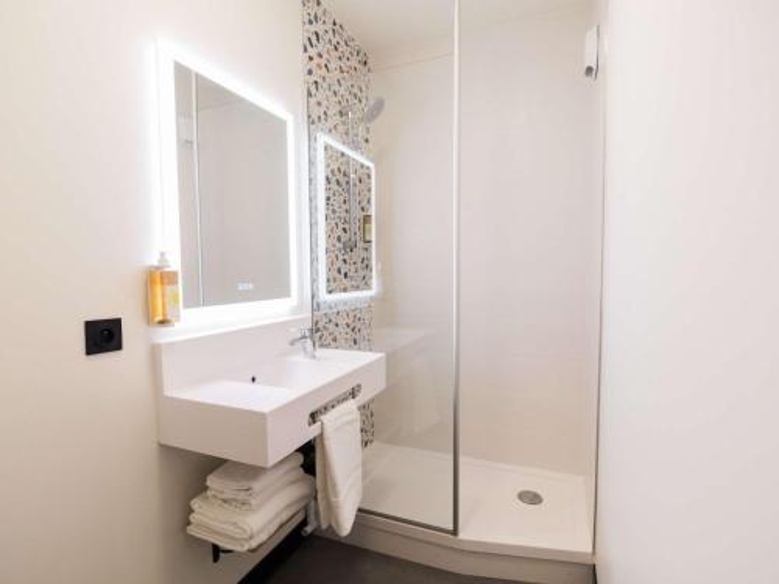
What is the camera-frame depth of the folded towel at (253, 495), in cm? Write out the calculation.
Opposite edges: (207, 496), (305, 474)
Physical size parallel to the image plane ≈ 34.6 cm
Size in pixels = √((305 - 207)² + (496 - 474)²) = 100 px
Focal length ≈ 380 px
Distance from the camera = focal length · physical size / size in pixels = 380 · 34.6 / 100 = 131.5 cm
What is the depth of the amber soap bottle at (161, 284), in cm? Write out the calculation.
Opposite edges: (162, 252), (164, 325)
Physical size parallel to the image plane ≈ 24.0 cm
Size in pixels = √((164 - 162)² + (325 - 252)²) = 73 px
Distance from the camera = focal length · physical size / size in pixels = 380 · 24.0 / 73 = 124.9 cm
